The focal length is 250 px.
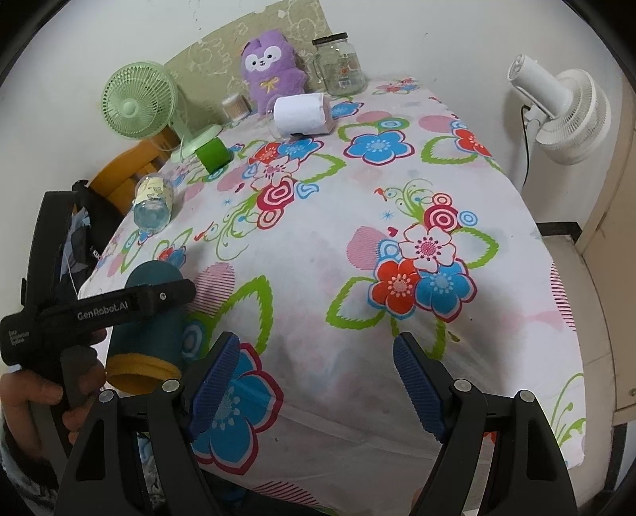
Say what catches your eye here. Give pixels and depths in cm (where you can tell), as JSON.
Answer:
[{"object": "green fan", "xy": [137, 106], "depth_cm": 34.0}, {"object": "white fan", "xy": [564, 111]}, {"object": "cup", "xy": [151, 329], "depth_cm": 14.0}]

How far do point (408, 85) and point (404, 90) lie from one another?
38 millimetres

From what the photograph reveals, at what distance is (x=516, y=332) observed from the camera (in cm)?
10.3

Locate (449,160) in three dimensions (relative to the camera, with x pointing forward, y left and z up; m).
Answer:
(0.199, -0.132, 0.110)

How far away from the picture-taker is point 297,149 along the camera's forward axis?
0.296m

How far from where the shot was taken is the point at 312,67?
0.446 m

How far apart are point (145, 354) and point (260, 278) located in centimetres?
10.6

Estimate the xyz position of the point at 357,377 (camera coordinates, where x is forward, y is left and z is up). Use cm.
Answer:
(12.5, -2.3, -5.8)

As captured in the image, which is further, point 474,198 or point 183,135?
point 183,135

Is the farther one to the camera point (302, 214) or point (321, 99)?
point (321, 99)

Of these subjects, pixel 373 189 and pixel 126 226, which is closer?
pixel 373 189

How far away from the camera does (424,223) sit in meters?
0.168

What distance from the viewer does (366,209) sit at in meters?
0.194

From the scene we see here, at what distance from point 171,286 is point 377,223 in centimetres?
16.1

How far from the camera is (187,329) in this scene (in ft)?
0.607

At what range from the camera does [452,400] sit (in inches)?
2.57

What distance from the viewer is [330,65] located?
353 mm

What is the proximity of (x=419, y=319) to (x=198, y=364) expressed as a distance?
11.7 cm
